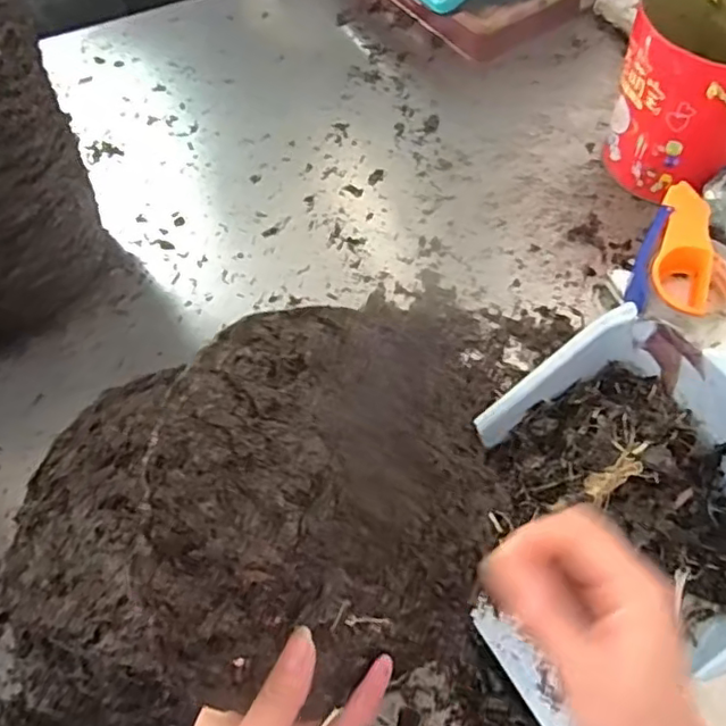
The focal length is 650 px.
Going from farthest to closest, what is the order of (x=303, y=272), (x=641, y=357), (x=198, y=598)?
(x=303, y=272) → (x=641, y=357) → (x=198, y=598)

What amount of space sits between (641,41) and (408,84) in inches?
13.55

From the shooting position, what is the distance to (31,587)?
1.391 ft

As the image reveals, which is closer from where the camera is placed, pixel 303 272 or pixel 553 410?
pixel 553 410

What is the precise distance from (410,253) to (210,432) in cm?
46.4

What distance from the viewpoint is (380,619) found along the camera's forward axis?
1.125ft

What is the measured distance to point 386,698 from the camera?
504 mm

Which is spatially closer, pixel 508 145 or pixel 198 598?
pixel 198 598

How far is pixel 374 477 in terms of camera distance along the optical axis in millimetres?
352

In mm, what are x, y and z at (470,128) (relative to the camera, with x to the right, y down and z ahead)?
(143, -307, 829)

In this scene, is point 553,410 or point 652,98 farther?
point 652,98

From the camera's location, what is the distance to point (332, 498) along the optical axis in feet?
1.11

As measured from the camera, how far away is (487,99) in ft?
2.81

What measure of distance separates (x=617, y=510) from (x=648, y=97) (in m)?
0.43

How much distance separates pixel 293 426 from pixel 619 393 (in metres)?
0.32

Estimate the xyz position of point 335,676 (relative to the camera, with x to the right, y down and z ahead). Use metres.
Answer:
(-0.012, 0.150, 0.327)

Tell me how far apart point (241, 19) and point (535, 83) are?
46.3 cm

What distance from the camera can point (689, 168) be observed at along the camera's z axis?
667mm

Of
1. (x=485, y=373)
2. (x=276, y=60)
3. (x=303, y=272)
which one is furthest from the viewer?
(x=276, y=60)

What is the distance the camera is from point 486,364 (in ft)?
2.10

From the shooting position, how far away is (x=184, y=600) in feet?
0.96

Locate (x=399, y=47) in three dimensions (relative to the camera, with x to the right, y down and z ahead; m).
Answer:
(0.055, -0.464, 0.931)

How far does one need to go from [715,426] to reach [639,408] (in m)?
0.06
